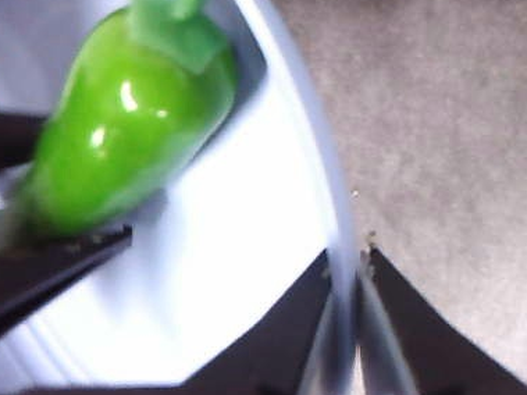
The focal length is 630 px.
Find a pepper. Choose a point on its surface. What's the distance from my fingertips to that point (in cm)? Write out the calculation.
Where the fingertips would meet: at (354, 294), depth ≈ 12.3 cm
Pepper: at (150, 82), depth ≈ 13.7 cm
Forward = object depth − fingertip depth = 13.7 − 12.3 = 1.4 cm
Right of the fingertips ≈ -4.4 cm
Down from the fingertips ≈ -4.3 cm
Straight-line distance = √(forward² + right² + down²) = √(1.4² + (-4.4)² + (-4.3)²) = 6.3 cm
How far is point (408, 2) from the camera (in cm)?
22.4
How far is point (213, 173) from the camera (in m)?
0.162
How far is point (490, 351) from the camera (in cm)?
22.1
